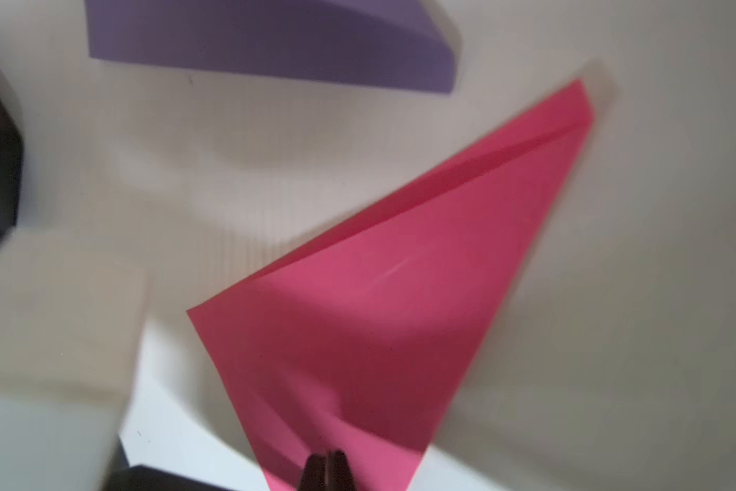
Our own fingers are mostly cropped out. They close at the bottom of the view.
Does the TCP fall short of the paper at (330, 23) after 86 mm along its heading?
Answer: No.
